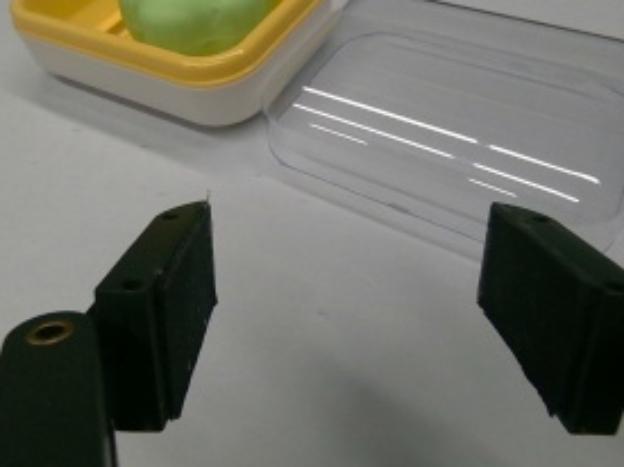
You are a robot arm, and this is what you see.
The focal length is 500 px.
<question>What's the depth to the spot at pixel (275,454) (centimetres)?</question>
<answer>Approximately 13.1 centimetres.</answer>
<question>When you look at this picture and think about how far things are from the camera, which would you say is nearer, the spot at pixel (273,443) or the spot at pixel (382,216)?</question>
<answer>The spot at pixel (273,443).</answer>
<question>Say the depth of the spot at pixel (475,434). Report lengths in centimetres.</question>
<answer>It's 13.0 centimetres away.</answer>
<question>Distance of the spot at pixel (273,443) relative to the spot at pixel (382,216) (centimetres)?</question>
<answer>Looks like 8.1 centimetres.</answer>
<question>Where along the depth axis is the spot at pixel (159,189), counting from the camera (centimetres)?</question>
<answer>It's roughly 18.9 centimetres from the lens.</answer>
